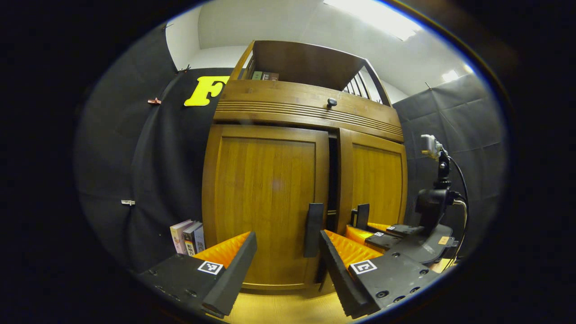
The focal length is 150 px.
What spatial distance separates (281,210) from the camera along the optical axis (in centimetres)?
28.8

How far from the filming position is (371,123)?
1.138 feet

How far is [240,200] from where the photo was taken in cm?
28.0

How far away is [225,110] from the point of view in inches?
11.72

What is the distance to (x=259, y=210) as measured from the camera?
282 mm

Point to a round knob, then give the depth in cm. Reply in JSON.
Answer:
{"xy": [331, 102], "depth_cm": 31.9}

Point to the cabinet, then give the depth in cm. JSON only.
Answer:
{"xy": [270, 198], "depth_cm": 29.0}

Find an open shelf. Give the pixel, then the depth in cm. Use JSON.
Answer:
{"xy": [306, 63], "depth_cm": 57.9}

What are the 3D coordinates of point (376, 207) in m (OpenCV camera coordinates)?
(0.210, 0.115, 0.276)

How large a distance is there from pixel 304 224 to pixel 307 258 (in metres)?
0.11

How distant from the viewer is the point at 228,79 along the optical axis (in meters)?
0.33

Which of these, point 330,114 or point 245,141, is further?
point 330,114

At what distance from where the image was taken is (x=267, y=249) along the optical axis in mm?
270

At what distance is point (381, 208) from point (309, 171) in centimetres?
20.8

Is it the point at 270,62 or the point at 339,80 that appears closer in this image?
the point at 270,62

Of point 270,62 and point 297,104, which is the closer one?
point 297,104

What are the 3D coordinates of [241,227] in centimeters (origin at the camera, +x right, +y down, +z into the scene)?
(-9.6, 15.5, 27.0)

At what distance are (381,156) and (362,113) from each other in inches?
6.09

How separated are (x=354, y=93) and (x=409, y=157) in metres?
0.74

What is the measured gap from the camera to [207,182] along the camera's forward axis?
267mm
